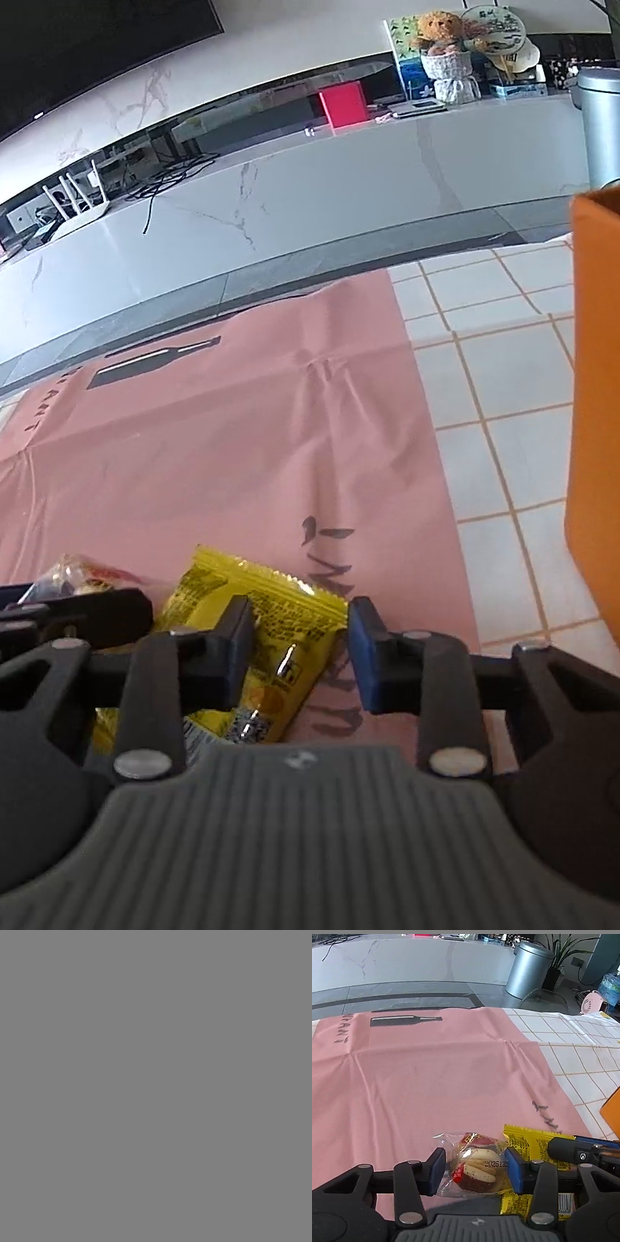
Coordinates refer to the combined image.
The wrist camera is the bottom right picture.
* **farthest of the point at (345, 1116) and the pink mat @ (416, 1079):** The pink mat @ (416, 1079)
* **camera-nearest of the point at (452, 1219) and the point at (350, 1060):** The point at (452, 1219)
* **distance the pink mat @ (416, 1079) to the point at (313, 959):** 138.3 cm
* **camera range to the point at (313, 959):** 94.7 cm
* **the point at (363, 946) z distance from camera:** 104.0 cm
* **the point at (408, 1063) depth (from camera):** 23.2 cm
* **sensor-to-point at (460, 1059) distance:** 25.1 cm
